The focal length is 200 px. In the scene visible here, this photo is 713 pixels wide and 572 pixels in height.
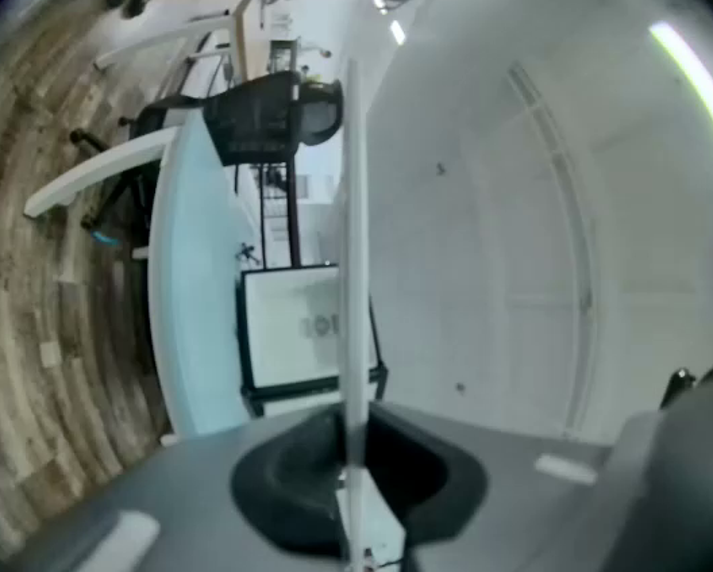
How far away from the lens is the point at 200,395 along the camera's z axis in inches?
12.10

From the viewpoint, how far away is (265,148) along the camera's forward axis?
573 mm

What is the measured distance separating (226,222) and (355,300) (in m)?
0.704

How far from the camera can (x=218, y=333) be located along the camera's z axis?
455mm

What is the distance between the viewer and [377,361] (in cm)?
68.4

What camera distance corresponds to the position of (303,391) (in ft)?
1.831

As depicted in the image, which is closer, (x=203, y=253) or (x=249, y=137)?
(x=203, y=253)

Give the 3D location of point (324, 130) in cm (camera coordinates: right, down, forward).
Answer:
(-10.9, -55.8, 63.3)

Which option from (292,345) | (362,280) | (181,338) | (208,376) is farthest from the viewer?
(292,345)

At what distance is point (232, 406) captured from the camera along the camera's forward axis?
0.445 meters

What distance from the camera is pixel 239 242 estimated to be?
76.2 centimetres

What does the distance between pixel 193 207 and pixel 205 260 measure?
129mm

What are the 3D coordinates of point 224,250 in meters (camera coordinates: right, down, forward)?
(-0.416, -0.117, 0.576)

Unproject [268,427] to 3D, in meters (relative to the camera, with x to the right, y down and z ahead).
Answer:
(-0.035, 0.056, 0.065)

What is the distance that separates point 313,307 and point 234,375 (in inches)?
17.15

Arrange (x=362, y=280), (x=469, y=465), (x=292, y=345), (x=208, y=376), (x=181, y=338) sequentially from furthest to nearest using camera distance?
(x=292, y=345)
(x=208, y=376)
(x=181, y=338)
(x=362, y=280)
(x=469, y=465)

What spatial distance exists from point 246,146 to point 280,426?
790 mm

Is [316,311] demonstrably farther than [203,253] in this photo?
Yes

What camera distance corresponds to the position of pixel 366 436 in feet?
0.268

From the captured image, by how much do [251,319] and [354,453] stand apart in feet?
2.084

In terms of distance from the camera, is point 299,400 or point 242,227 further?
point 242,227

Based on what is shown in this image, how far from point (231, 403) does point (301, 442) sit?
55.4 centimetres

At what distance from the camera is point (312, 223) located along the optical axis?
4.971 m
